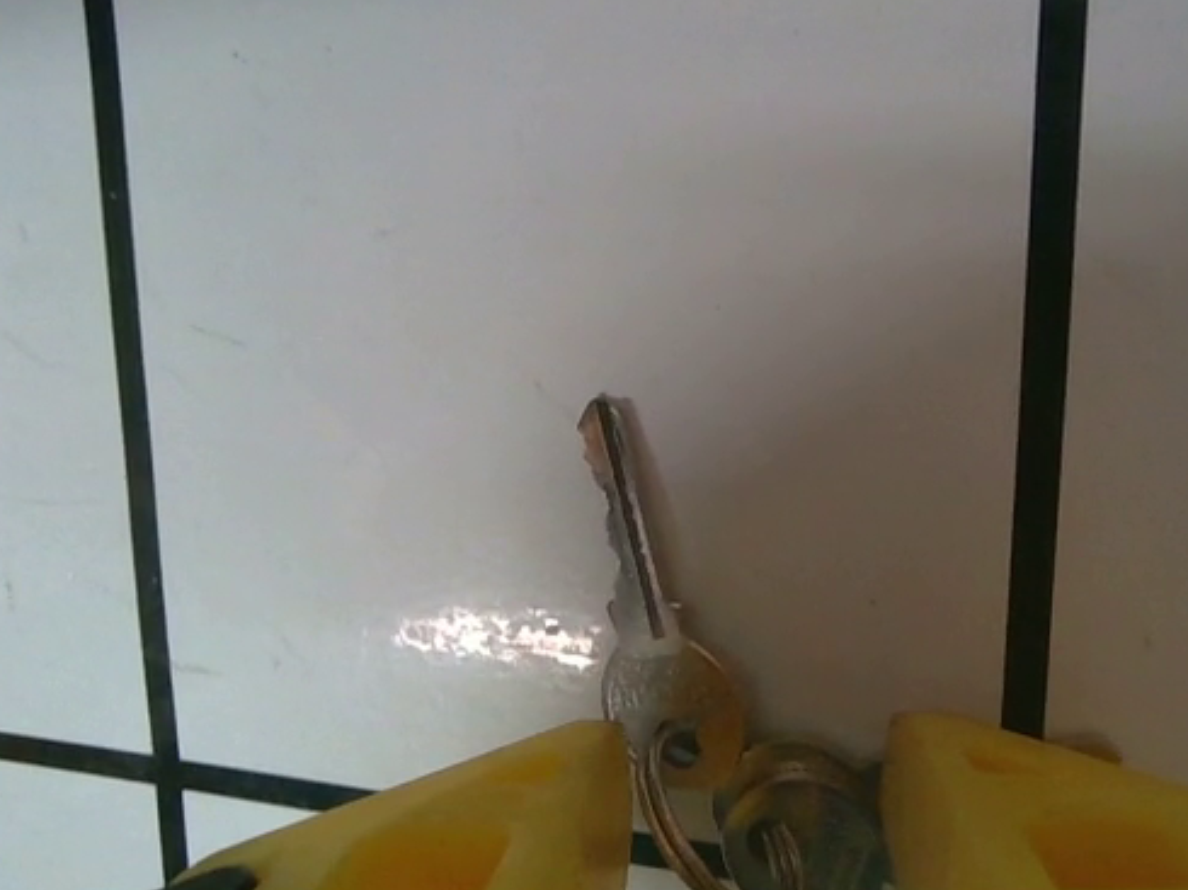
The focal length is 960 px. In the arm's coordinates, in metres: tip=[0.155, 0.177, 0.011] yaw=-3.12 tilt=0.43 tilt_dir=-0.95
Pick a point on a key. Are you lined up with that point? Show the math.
Key: pixel (631, 549)
Spot straight below the gripper: (763, 760)
Gap right in the picture ≈ -0.014 m
Gap up in the picture ≈ 0.020 m
Picture right, in the arm's axes = (cos(yaw), sin(yaw)) = (cos(-3.12), sin(-3.12)) = (-1.000, -0.022)
Picture up, in the arm's axes = (-sin(yaw), cos(yaw)) = (0.022, -1.000)
Move = gap right × picture right + gap up × picture up = -0.014 × (-1.000, -0.022) + 0.020 × (0.022, -1.000) = (0.014, -0.020) m
New position = tip + move = (0.155, 0.177) + (0.014, -0.020) = (0.169, 0.157) m
Length of the move = √(0.014² + (-0.020)²) = 0.024 m
Lined up (within 0.02 m)? 0.024 ≥ 0.02, so no
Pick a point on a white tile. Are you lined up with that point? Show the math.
White tile: pixel (401, 185)
Spot straight below the gripper: (763, 760)
Gap right in the picture ≈ -0.037 m
Gap up in the picture ≈ 0.058 m
Picture right, in the arm's axes = (cos(yaw), sin(yaw)) = (cos(-3.12), sin(-3.12)) = (-1.000, -0.022)
Picture up, in the arm's axes = (-sin(yaw), cos(yaw)) = (0.022, -1.000)
Move = gap right × picture right + gap up × picture up = -0.037 × (-1.000, -0.022) + 0.058 × (0.022, -1.000) = (0.038, -0.057) m
New position = tip + move = (0.155, 0.177) + (0.038, -0.057) = (0.193, 0.120) m
Length of the move = √(0.038² + (-0.057)²) = 0.069 m
Lined up (within 0.02 m)? 0.069 ≥ 0.02, so no
